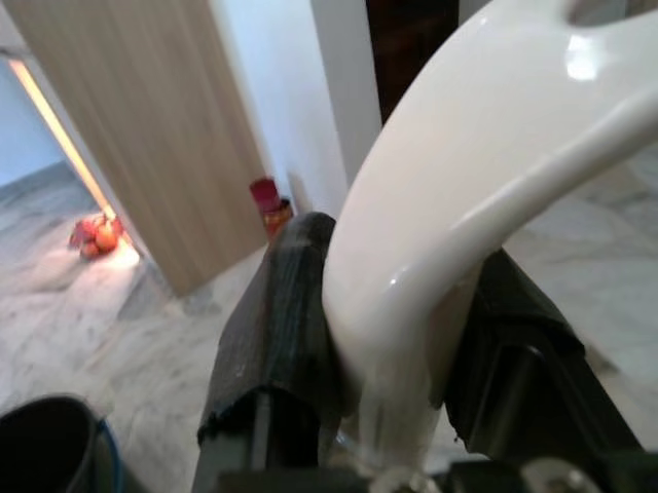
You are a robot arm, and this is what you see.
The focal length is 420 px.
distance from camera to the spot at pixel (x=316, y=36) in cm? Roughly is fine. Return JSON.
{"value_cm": 87}

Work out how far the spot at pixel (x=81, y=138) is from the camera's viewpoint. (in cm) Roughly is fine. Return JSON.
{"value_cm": 102}

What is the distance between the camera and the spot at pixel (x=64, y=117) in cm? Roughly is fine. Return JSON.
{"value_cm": 115}

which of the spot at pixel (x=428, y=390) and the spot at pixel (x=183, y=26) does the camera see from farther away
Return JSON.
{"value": "spot at pixel (x=183, y=26)"}

